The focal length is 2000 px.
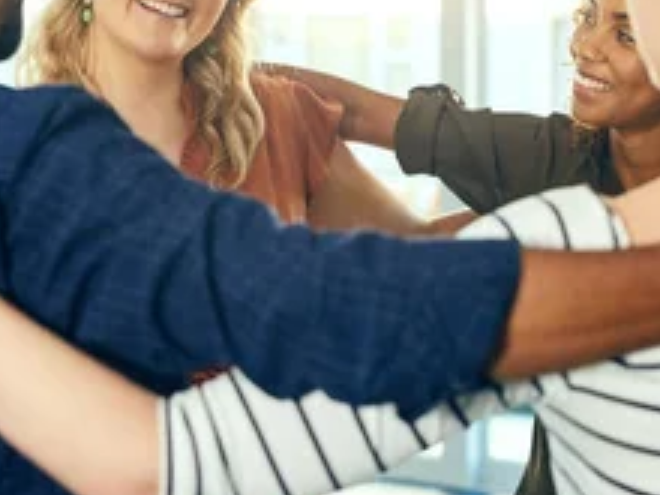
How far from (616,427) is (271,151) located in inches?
63.7

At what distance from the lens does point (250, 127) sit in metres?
2.88

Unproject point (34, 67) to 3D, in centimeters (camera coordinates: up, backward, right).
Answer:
(28, -306, -45)

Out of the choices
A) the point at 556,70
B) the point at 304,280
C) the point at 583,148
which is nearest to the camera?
the point at 304,280

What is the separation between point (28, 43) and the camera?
10.3 feet

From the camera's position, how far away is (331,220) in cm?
297

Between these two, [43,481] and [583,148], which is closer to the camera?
[43,481]

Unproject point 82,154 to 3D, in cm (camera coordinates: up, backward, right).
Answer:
(6, -129, -16)

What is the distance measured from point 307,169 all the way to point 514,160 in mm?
392

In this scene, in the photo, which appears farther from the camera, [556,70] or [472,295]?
[556,70]

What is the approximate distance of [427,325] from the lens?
1.22 m

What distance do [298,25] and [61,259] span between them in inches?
242

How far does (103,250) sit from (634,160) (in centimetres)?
144

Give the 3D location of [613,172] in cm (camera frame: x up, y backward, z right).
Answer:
(10, -266, 38)

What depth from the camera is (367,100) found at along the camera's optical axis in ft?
9.77

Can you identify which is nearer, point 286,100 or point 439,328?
point 439,328

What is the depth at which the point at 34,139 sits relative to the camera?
4.28ft

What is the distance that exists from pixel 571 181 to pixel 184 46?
62 centimetres

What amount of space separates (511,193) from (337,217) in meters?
0.34

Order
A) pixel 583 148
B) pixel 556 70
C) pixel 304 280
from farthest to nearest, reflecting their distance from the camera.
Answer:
pixel 556 70 > pixel 583 148 > pixel 304 280

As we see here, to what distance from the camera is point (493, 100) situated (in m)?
6.85

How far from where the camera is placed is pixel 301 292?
1224 mm

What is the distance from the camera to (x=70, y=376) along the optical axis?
1.30 m
